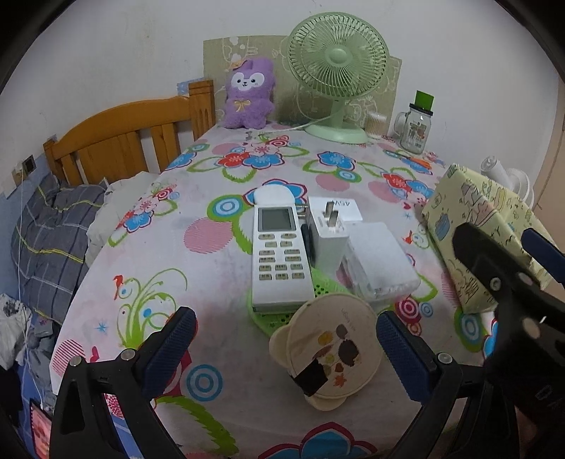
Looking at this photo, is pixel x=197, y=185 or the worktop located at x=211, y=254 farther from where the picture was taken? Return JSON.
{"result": "pixel x=197, y=185"}
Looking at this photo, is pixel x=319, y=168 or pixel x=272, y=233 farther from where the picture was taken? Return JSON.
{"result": "pixel x=319, y=168"}
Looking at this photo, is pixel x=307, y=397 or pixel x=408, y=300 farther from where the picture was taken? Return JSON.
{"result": "pixel x=408, y=300"}
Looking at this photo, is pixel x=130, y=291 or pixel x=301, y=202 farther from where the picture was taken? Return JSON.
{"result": "pixel x=301, y=202"}
